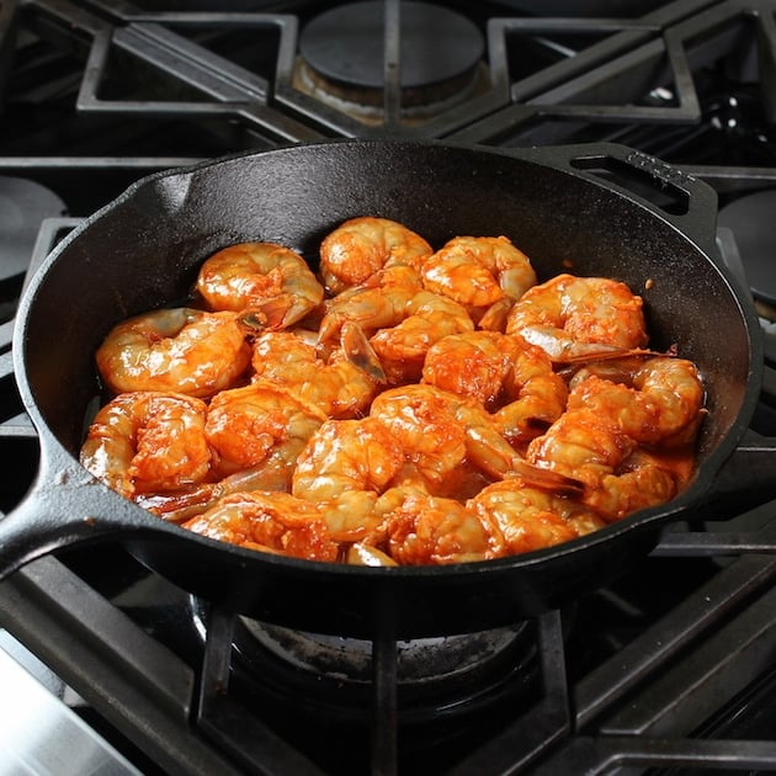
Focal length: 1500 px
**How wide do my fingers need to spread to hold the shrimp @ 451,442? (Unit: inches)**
1.6

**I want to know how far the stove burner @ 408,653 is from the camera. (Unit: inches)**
23.2

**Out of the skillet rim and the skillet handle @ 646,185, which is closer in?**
skillet rim

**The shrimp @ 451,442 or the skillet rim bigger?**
skillet rim

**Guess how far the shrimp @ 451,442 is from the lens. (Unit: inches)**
24.0

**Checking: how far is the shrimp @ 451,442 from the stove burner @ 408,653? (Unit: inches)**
3.4

